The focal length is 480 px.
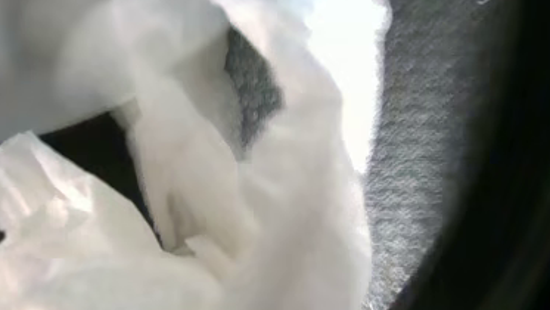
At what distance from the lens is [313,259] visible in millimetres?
82

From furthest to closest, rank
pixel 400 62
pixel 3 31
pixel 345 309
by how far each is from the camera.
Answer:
pixel 400 62, pixel 3 31, pixel 345 309

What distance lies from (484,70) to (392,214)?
1.73 inches

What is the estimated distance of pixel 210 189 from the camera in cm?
9.7

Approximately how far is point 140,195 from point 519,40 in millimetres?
102

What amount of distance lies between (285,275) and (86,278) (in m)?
0.036

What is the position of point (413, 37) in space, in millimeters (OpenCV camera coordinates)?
(34, -29, 124)

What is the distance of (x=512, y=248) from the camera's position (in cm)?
13.5

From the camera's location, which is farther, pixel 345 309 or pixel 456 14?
pixel 456 14

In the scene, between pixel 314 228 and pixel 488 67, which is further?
pixel 488 67

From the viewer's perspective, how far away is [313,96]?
0.088 meters

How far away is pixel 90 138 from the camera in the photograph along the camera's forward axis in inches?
4.64

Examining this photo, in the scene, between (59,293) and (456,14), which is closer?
(59,293)

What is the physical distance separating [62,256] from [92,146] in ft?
0.131

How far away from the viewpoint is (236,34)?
0.115 meters

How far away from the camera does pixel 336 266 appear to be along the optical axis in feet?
0.268

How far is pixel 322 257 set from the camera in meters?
0.082

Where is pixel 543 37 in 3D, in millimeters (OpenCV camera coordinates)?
(63, -28, 123)

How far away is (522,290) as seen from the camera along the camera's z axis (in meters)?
0.134

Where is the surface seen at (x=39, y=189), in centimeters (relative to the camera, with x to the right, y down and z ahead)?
(-4.8, 0.7, 9.1)

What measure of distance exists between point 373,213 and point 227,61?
0.059m

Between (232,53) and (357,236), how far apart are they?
5.5 centimetres

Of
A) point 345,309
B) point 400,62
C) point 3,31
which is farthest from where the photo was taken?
point 400,62
